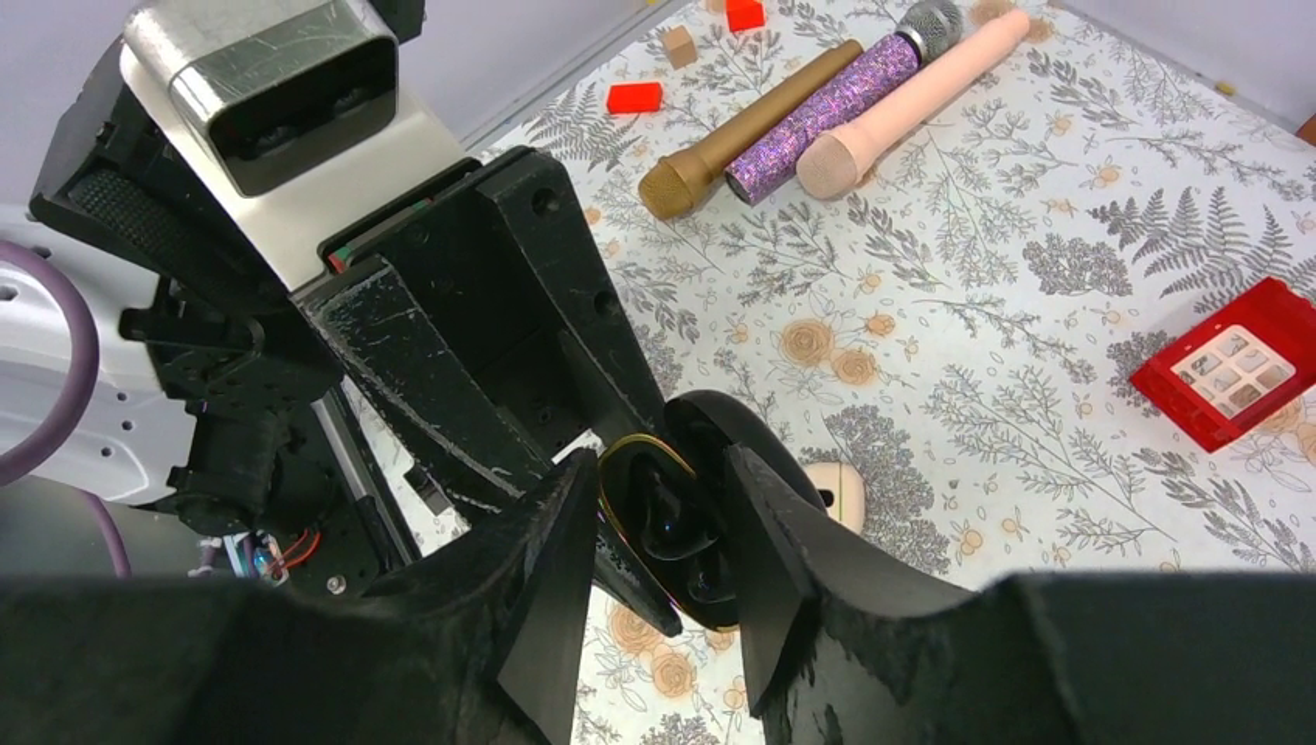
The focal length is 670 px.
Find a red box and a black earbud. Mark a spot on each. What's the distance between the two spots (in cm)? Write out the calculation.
Red box: at (632, 97), depth ≈ 63.9 cm
Black earbud: at (678, 536), depth ≈ 15.1 cm
Difference across the image ≈ 30.7 cm
Depth difference = 63.9 − 15.1 = 48.8 cm
Total distance = √(difference across the image² + depth difference²) = √(30.7² + 48.8²) = 57.7 cm
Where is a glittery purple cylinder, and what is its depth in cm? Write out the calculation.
Pixel: (883, 65)
Edges: (735, 191), (910, 44)
Size in the image = √((910 − 735)² + (191 − 44)²) = 229 px
True size ≈ 18.9 cm
Distance = focal length × true size / size in the image = 670 × 18.9 / 229 = 55.3 cm
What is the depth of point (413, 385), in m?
0.163
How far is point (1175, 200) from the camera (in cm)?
48.5
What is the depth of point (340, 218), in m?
0.168
